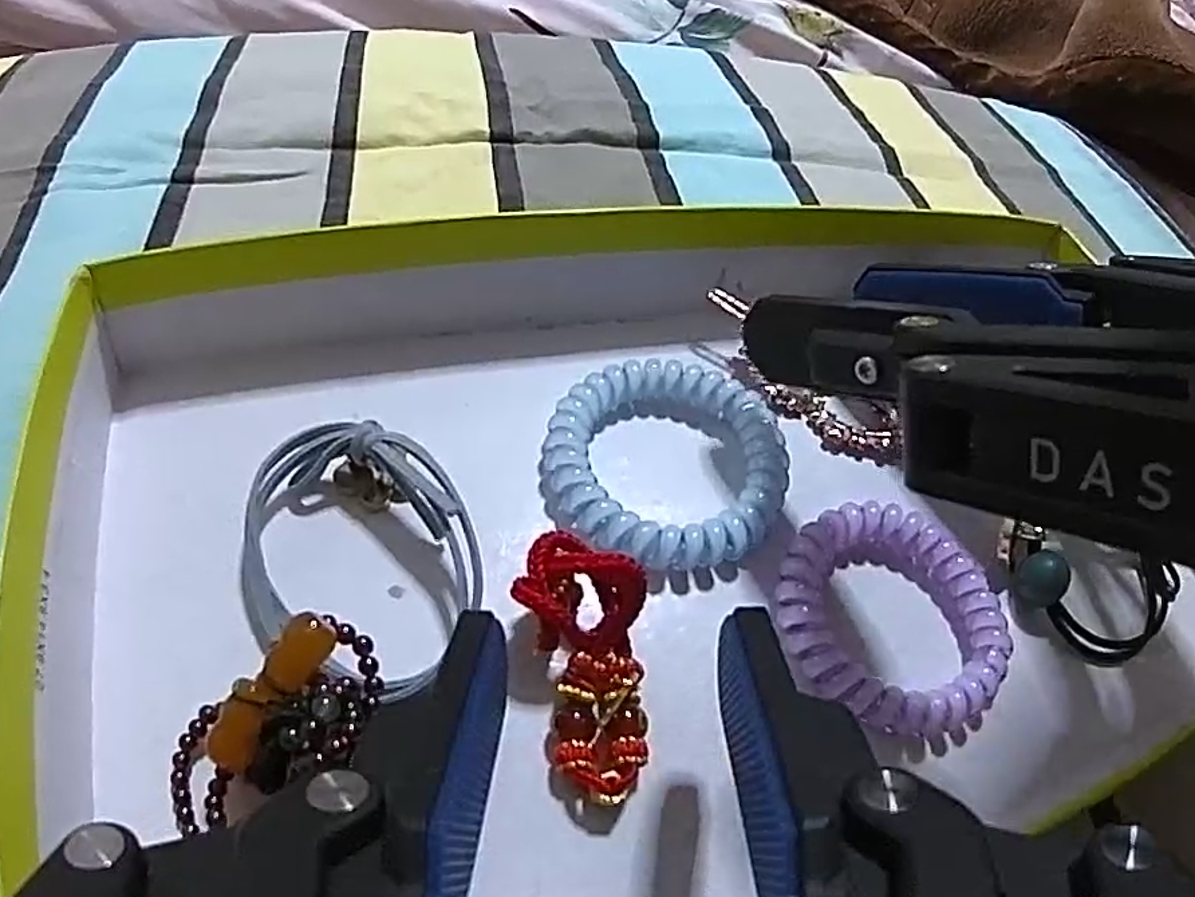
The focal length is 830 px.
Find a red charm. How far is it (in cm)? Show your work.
Position in the image: (602, 730)
Endpoints: (578, 539), (582, 792)
Span in the image = √((582 - 578)² + (792 - 539)²) = 253 px
Physical span ≈ 4.3 cm
Distance = focal length · physical span / span in the image = 830 · 4.3 / 253 = 14.1 cm
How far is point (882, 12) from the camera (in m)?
0.496
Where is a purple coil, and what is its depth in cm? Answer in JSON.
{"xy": [891, 536], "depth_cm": 17.0}
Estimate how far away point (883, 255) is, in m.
0.220
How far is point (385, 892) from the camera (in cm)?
6.7
